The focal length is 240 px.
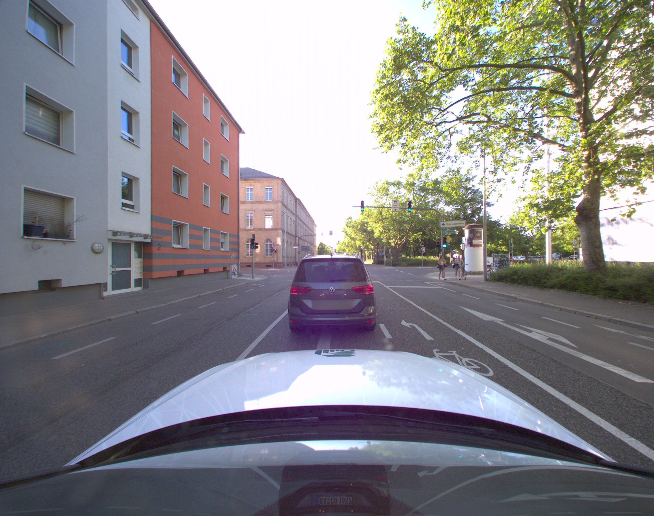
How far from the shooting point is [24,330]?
5.35m

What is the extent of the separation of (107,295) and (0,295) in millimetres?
3213

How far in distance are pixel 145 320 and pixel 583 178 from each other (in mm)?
15591

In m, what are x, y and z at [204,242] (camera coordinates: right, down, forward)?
(-8.18, -0.90, 15.77)

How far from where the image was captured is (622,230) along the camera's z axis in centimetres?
1901

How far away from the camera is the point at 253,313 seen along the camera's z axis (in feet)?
23.0

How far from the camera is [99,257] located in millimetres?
8541

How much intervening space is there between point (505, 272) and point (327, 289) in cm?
1309

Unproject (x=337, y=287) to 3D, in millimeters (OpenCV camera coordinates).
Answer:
(105, 561, 4477)

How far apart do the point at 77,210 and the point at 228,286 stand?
280 inches

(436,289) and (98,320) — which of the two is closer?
(98,320)

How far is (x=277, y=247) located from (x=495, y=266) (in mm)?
28801

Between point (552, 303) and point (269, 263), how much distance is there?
3362cm

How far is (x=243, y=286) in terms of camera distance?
14186 millimetres

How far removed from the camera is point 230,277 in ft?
61.5

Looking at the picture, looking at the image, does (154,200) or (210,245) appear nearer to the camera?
(154,200)

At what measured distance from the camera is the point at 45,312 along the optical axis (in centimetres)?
688

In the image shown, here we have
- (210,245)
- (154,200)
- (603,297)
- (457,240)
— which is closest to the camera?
(603,297)

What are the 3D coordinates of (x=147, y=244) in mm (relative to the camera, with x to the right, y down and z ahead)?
(-8252, -525, 10965)

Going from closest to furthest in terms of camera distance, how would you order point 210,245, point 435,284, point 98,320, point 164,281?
point 98,320 → point 164,281 → point 435,284 → point 210,245

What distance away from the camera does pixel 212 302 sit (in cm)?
900

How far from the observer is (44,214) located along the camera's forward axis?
721 centimetres

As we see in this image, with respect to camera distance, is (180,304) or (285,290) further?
(285,290)
